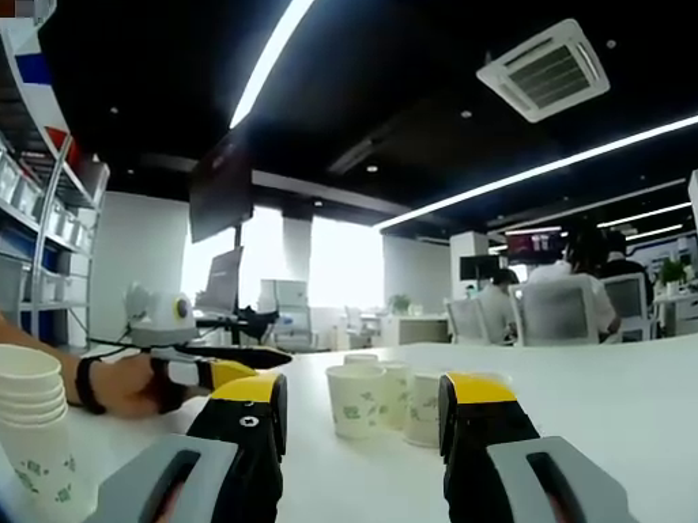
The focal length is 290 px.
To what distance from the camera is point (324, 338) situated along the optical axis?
17.236ft

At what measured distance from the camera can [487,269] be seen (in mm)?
3618

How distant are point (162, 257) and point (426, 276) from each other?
5548 mm

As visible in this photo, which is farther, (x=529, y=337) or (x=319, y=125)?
(x=319, y=125)

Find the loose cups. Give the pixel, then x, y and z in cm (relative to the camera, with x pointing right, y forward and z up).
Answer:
(357, 401), at (0.8, 28.7, -15.2)

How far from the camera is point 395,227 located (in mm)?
6310

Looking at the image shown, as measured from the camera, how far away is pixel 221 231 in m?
0.968

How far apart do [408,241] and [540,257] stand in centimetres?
427.9

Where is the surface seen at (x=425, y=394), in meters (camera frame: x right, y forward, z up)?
(0.078, 0.273, -0.141)

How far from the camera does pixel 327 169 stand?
4.179 m

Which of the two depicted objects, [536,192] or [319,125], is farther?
[536,192]

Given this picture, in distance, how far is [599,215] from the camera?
13.690 feet

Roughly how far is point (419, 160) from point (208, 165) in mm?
3332

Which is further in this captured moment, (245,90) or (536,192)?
(536,192)

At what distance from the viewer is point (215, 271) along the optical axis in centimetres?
109.0

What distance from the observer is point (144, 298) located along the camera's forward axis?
255 millimetres

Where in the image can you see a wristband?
[85, 383]

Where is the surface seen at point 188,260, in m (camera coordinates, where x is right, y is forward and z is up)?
(-2.708, 4.337, -0.007)

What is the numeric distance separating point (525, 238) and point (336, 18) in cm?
262.7
